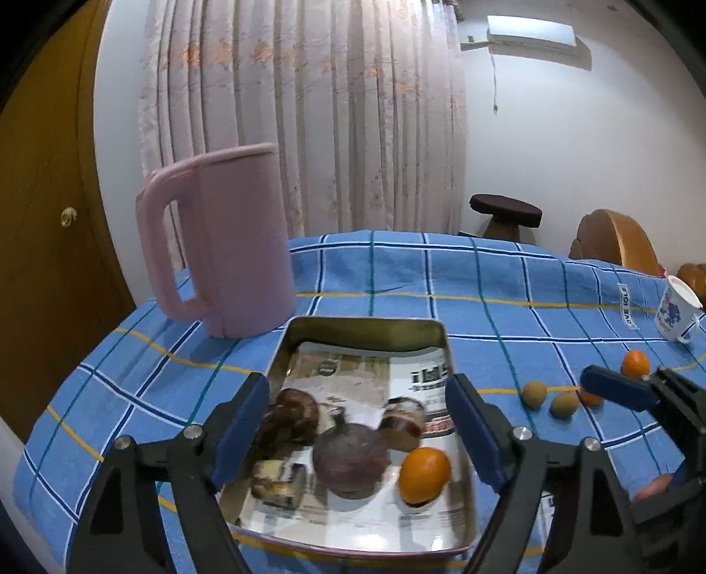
**Question:** Of the spot at (421,104) and the spot at (432,177), which lies nearer to the camera?
**Answer:** spot at (421,104)

**Question:** The spot at (317,486) — depth? Report lengths in m. Digits only.
**Answer:** 0.162

**Question:** For the spot at (250,223) and the spot at (223,506), whose distance to the camera is larger?
**Answer:** spot at (250,223)

**Question:** Camera-to-spot at (502,362) range? Report lengths in m. Digits only.
**Answer:** 0.256

**Question:** The spot at (462,213) is how far from the camera? Report lengths in m. Digits only.
**Answer:** 2.389

